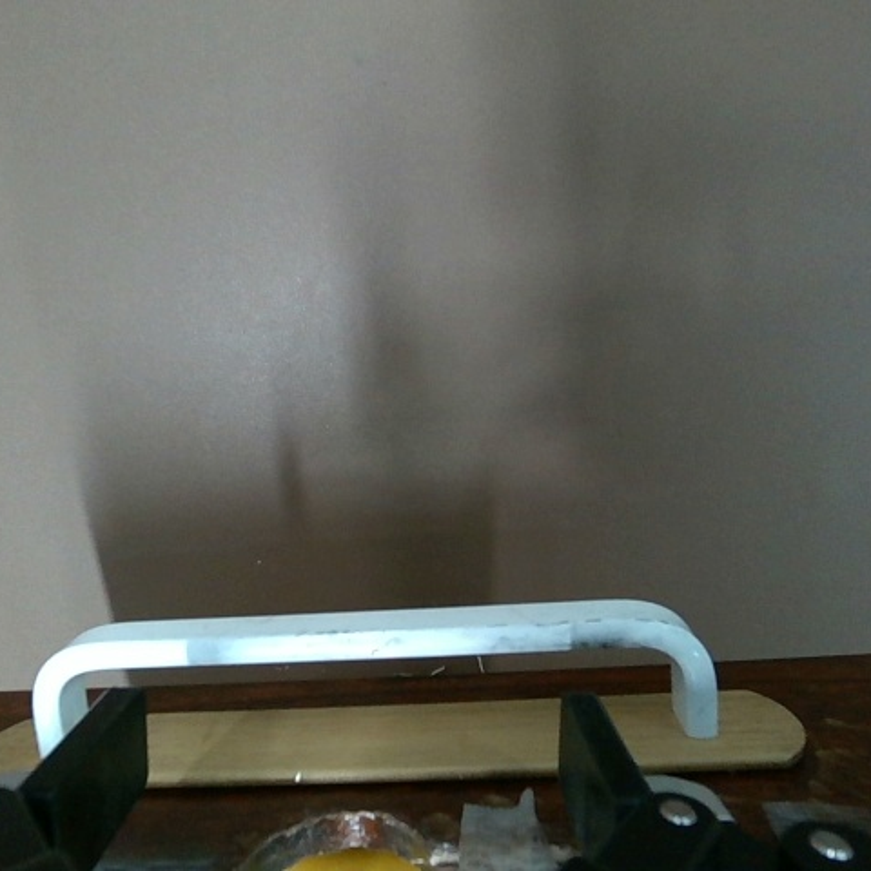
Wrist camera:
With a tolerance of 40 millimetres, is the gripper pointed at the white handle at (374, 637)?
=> Yes.
